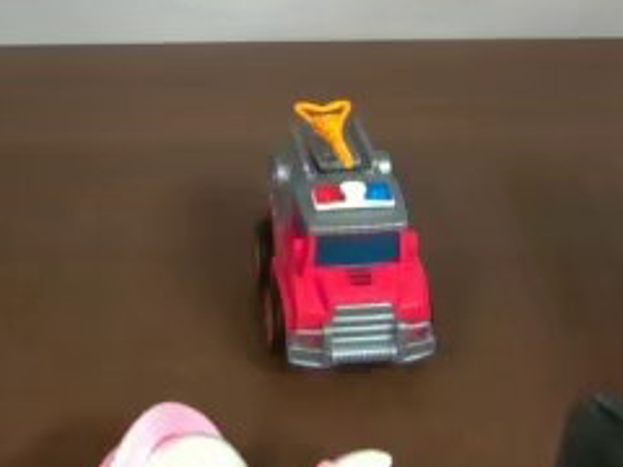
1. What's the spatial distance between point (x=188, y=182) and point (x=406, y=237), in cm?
It comes to 15.5 centimetres.
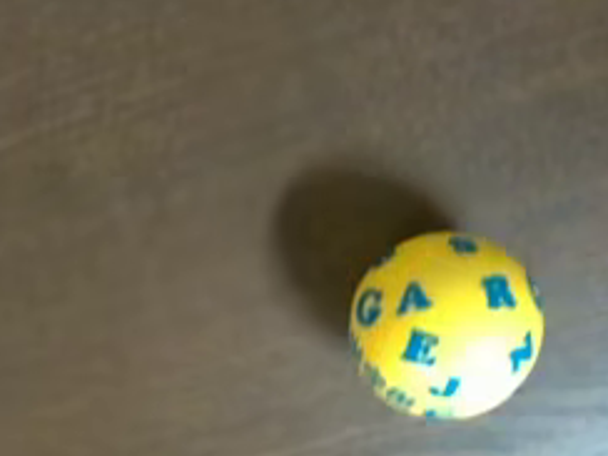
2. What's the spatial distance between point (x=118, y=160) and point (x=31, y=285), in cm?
It comes to 6.2 centimetres.
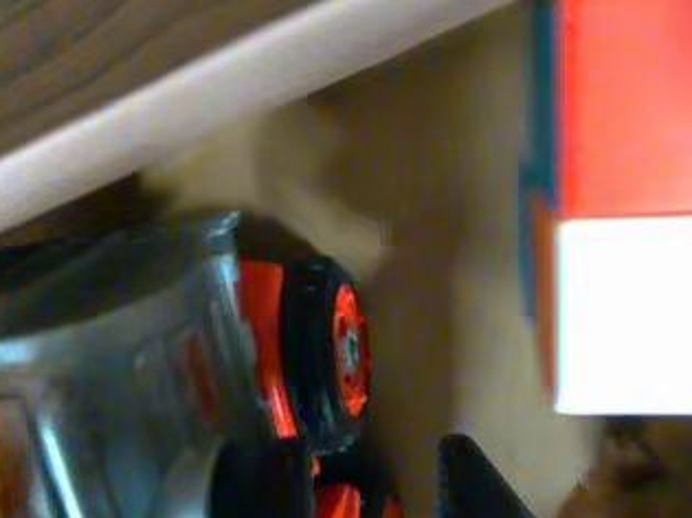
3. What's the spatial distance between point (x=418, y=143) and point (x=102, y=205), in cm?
It comes to 6.5 centimetres.
